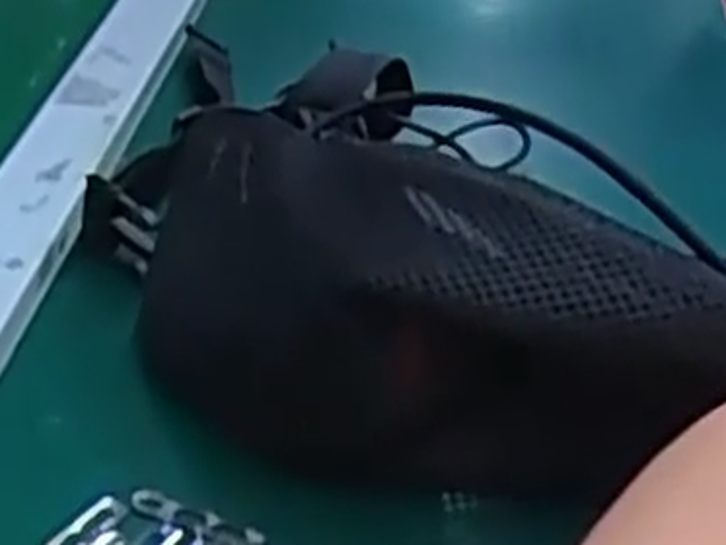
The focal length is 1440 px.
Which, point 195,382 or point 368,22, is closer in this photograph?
point 195,382

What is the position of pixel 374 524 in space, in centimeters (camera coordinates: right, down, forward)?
(0.4, 7.8, 45.5)

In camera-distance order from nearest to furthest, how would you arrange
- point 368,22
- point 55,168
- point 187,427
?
point 187,427 < point 55,168 < point 368,22

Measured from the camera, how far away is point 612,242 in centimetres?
48.2

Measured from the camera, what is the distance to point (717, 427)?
36.0cm

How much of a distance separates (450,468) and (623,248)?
93 millimetres

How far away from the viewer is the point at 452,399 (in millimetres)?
439

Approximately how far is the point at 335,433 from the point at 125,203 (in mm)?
145

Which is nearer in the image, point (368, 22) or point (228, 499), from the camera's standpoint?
point (228, 499)

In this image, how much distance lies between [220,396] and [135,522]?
5.2 cm

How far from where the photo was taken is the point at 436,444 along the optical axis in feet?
1.484

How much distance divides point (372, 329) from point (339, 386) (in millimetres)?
29

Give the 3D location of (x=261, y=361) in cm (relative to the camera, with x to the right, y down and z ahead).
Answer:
(-3.2, 2.8, 45.3)

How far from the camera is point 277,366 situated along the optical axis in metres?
0.452

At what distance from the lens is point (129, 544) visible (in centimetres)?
43.2

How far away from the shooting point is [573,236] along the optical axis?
0.481 metres

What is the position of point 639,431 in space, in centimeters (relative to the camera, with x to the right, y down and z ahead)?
(8.0, 4.6, 42.3)

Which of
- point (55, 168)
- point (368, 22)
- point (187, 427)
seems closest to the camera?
point (187, 427)

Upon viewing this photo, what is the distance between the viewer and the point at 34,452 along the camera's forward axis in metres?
0.479

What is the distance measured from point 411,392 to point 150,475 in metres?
0.090

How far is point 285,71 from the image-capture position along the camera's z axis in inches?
37.37

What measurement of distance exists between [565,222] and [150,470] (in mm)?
160
